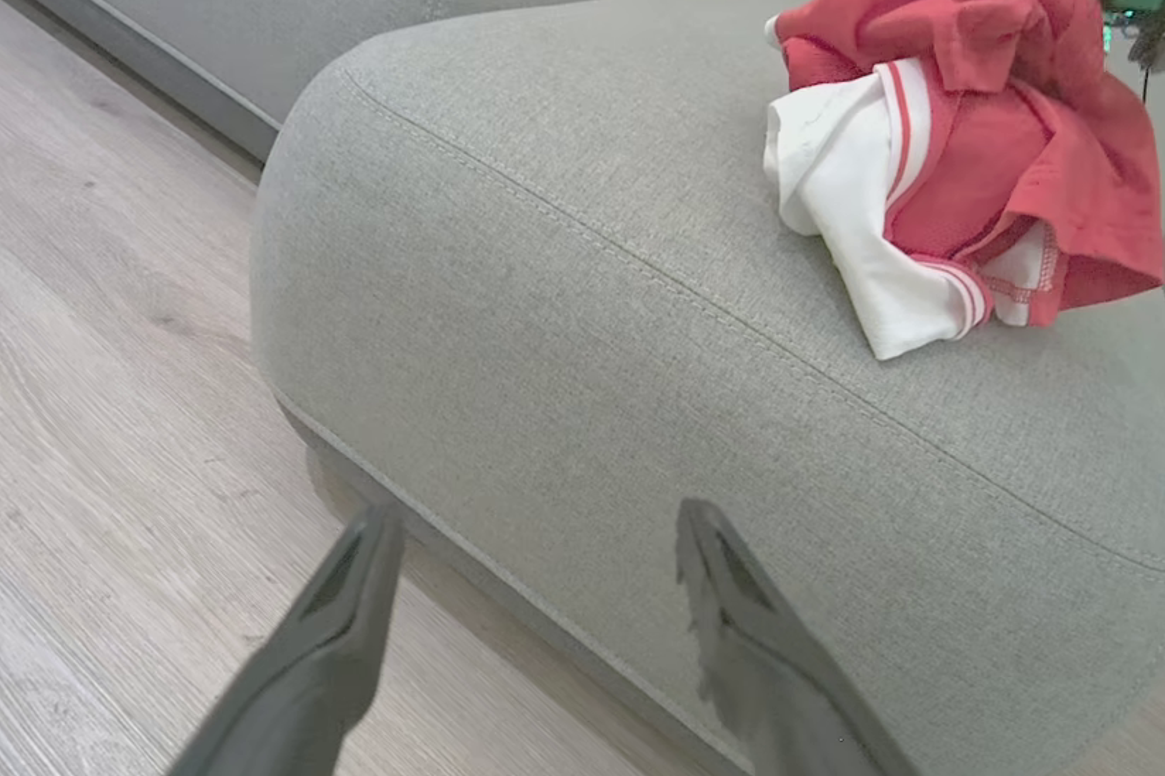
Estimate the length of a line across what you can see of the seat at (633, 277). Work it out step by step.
Actual size ≈ 51.9 cm
Edges: (362, 45), (1131, 704)
Apparent size = √((1131 − 362)² + (704 − 45)²) = 1013 px
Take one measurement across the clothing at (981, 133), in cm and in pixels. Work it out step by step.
Actual size ≈ 15.6 cm
Edges: (770, 178), (1138, 100)
Apparent size = √((1138 − 770)² + (178 − 100)²) = 376 px
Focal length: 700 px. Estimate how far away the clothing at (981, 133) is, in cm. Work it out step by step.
Distance from the camera = focal length × actual size ÷ apparent size = 700 × 15.6 ÷ 376 = 29.0 cm
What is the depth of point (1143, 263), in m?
0.282
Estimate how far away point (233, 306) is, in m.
0.699
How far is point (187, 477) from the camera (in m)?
0.554
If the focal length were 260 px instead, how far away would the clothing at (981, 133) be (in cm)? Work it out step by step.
Distance from the camera = focal length × actual size ÷ apparent size = 260 × 15.6 ÷ 376 = 10.8 cm
